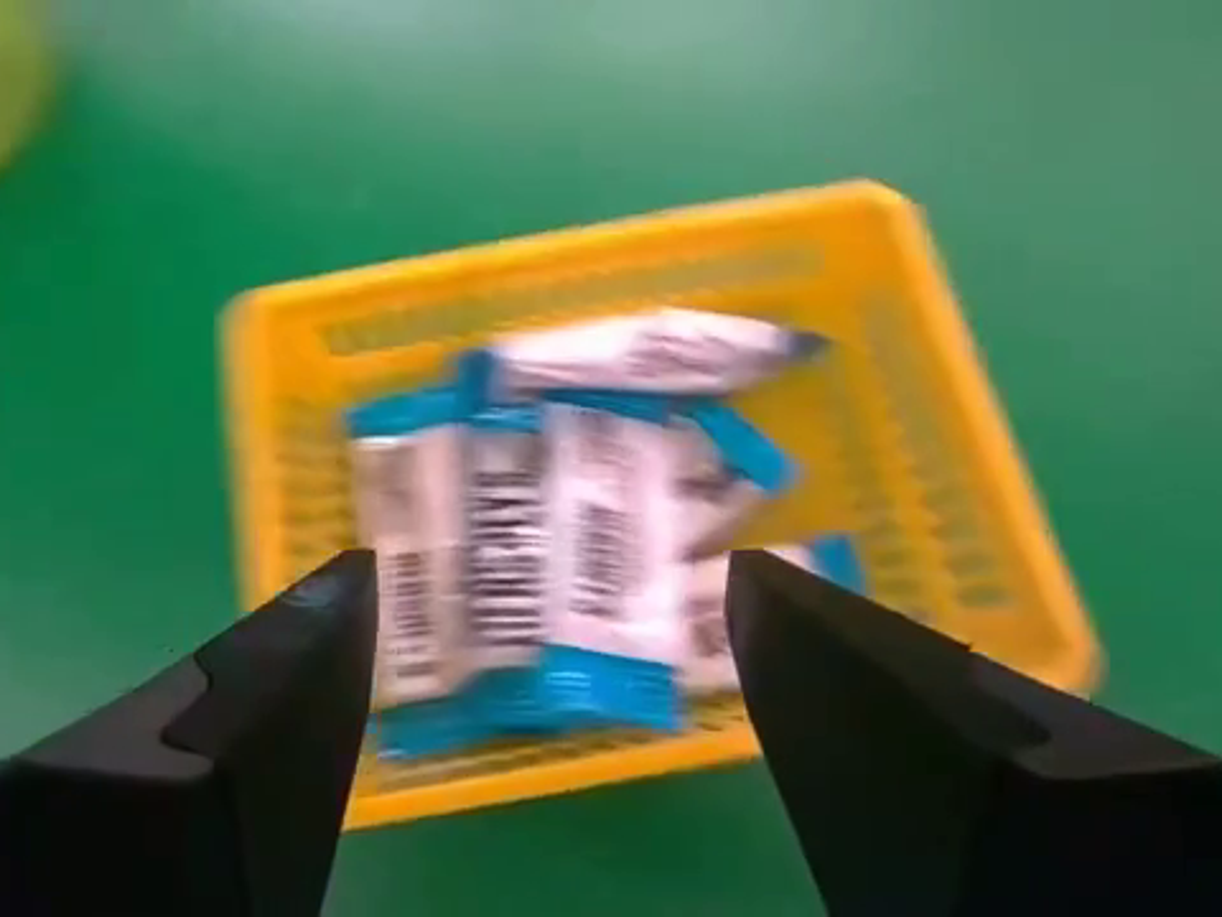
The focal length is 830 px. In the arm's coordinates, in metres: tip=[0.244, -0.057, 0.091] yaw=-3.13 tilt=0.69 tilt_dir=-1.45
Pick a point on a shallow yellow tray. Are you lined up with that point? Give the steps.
Shallow yellow tray: at (576, 243)
Where the gripper would land if it went straight down: (573, 650)
Offset right in the image ≈ 0.002 m
Offset up in the image ≈ 0.086 m
Image right, in the arm's axes = (cos(yaw), sin(yaw)) = (cos(-3.13), sin(-3.13)) = (-1.000, -0.012)
Image up, in the arm's axes = (-sin(yaw), cos(yaw)) = (0.012, -1.000)
Move = offset right × image right + offset up × image up = 0.002 × (-1.000, -0.012) + 0.086 × (0.012, -1.000) = (-0.001, -0.086) m
Target = tip + move = (0.244, -0.057) + (-0.001, -0.086) = (0.243, -0.143) m
Length of the move = √((-0.001)² + (-0.086)²) = 0.086 m
Lined up (within 0.02 m)? 0.086 ≥ 0.02, so no
